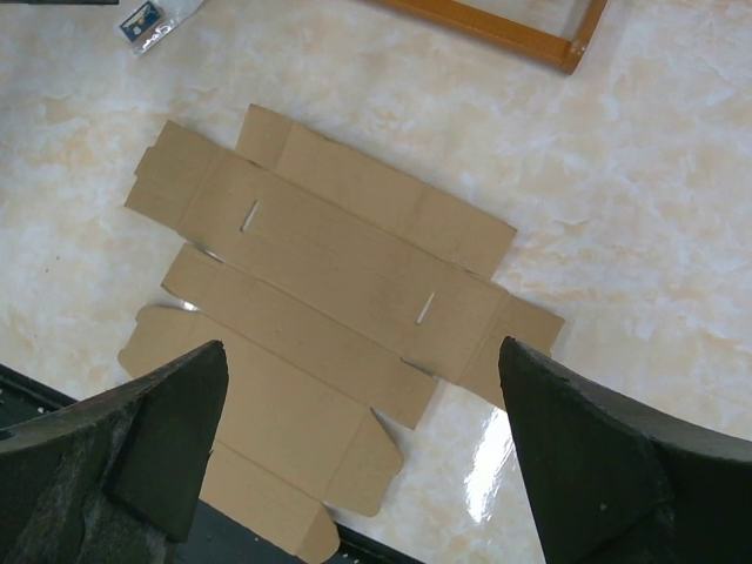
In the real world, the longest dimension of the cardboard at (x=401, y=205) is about 0.260 metres.
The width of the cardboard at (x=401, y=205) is 0.050 metres.
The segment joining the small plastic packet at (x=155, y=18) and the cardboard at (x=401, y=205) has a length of 0.296 metres.
